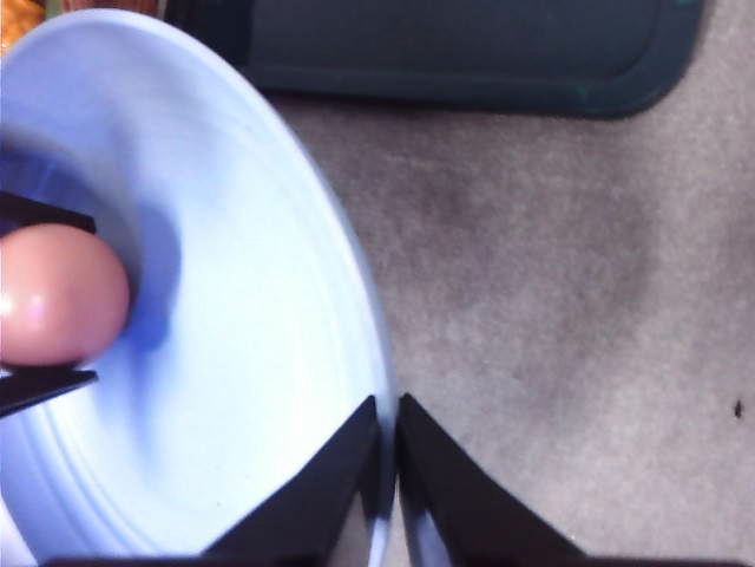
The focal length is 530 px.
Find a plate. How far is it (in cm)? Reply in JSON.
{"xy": [253, 345], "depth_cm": 16.0}
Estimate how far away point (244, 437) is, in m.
0.163
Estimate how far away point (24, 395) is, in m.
0.157
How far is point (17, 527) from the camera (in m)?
0.177
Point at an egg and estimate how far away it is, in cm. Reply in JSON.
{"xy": [64, 282], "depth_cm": 16.1}
